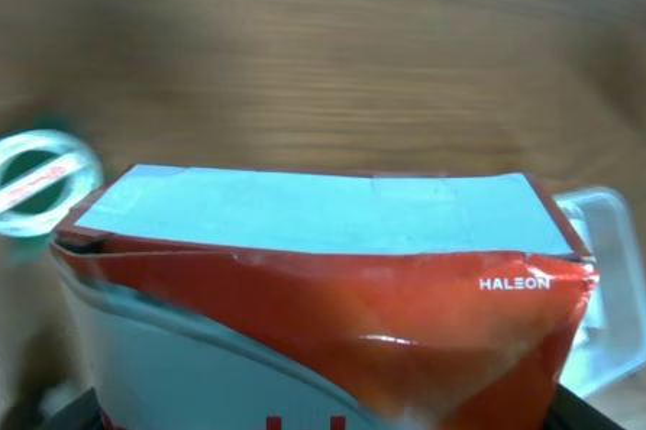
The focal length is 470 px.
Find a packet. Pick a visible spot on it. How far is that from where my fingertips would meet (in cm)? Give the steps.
Where the fingertips would meet: pixel (310, 371), depth ~ 9.5 cm
Packet: pixel (329, 317), depth ~ 5.8 cm
Ahead = object depth - fingertip depth = 5.8 - 9.5 = -3.7 cm
Right of the fingertips ~ 0.3 cm
Down from the fingertips ~ -2.0 cm
Straight-line distance = sqrt(ahead**2 + right**2 + down**2) = sqrt((-3.7)**2 + 0.3**2 + (-2.0)**2) = 4.2 cm
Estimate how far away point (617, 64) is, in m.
0.558
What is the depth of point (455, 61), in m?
0.441
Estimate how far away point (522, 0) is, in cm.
49.8
